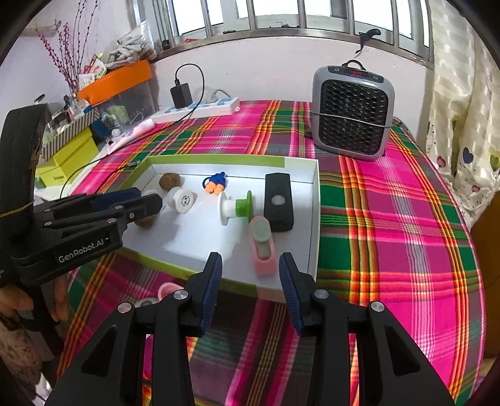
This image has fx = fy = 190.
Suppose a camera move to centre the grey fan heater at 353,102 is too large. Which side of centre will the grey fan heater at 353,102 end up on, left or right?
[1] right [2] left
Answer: 2
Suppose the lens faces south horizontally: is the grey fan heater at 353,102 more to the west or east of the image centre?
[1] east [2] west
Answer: 2
